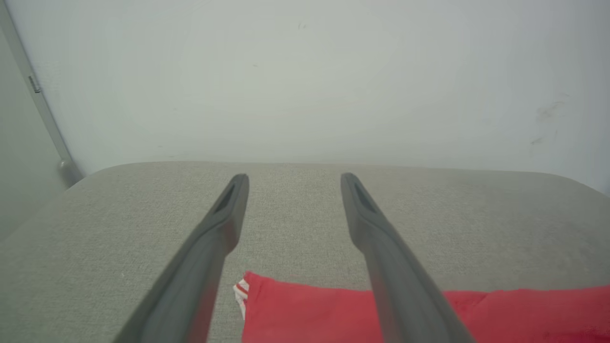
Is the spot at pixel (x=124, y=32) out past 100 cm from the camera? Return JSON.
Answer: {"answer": false}
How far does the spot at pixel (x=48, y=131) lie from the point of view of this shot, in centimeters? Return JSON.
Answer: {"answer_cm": 61.9}
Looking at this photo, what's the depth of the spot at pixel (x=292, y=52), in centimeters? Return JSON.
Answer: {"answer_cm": 56.6}
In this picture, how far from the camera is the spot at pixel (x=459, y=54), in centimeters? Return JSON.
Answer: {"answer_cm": 57.7}
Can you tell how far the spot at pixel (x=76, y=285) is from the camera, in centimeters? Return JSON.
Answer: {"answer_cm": 23.0}
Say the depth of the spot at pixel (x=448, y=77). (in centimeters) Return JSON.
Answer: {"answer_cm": 60.3}
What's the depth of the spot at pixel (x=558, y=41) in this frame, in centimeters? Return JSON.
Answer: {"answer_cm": 56.2}
